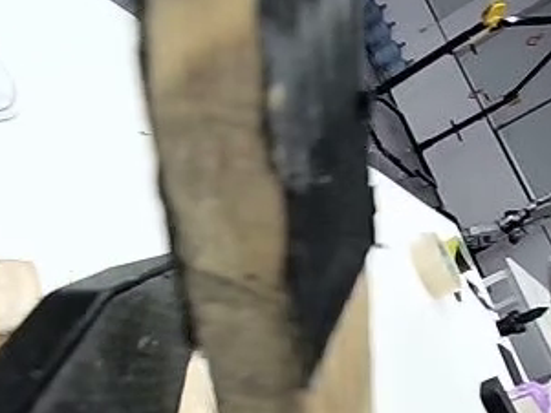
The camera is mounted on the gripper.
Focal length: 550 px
farther from camera: the point at (143,264) or the point at (86,379)? Tell me briefly.
=> That's the point at (143,264).
Taking the point at (154,285) as the reference, how far behind it is the point at (86,262) in depth? Tell me briefly.
=> About 0.245 meters.
0.05 meters — is the point at (163,349) closer than that to the camera? True or false?
=> false
How far away does the point at (105,41) sit from the point where this was shot? Tell me briefly.
=> The camera is 0.456 meters from the point at (105,41).
Estimate the distance between the camera and the point at (163,4). Tell me briefly.
=> Around 0.051 meters.
What's the spatial distance between the point at (163,349) and the point at (86,379)? Tell me briefly.
=> It comes to 0.017 meters.
Not the pixel distance, the real one: how far is the point at (143,264) from the point at (163,4)? Tell me briefly.
=> Around 0.048 meters.
